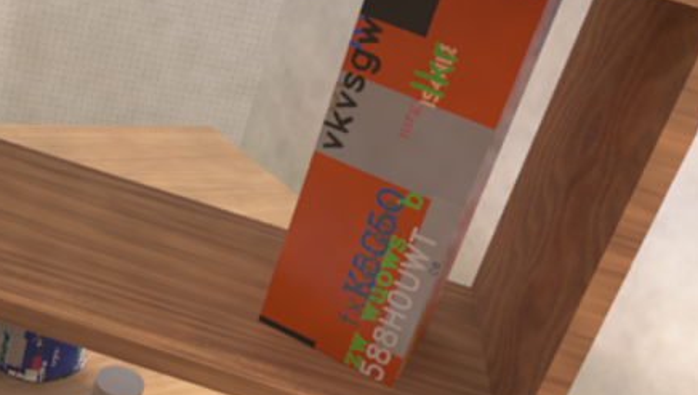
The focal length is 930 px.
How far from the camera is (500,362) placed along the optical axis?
0.47 m

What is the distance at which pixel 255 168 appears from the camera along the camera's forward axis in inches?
49.47

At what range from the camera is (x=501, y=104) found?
39.4 centimetres

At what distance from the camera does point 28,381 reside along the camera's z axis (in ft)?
2.33

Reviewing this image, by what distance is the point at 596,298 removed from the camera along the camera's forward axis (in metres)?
0.39

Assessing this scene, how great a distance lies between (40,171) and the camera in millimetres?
528

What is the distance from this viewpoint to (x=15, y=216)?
0.47 metres

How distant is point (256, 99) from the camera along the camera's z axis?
4.560 ft

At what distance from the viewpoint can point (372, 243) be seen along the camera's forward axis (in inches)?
16.91
